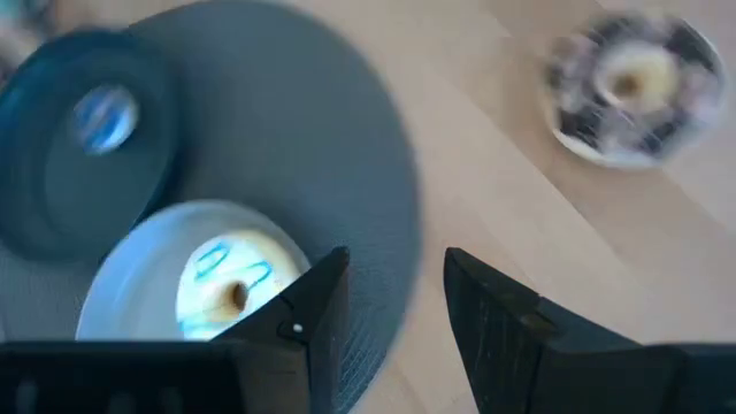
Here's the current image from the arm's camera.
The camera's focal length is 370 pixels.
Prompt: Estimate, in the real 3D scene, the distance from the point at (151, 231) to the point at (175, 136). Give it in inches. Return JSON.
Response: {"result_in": 2.9}

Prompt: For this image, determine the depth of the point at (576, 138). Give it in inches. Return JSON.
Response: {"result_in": 7.9}

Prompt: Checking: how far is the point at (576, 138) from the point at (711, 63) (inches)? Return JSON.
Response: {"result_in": 2.7}

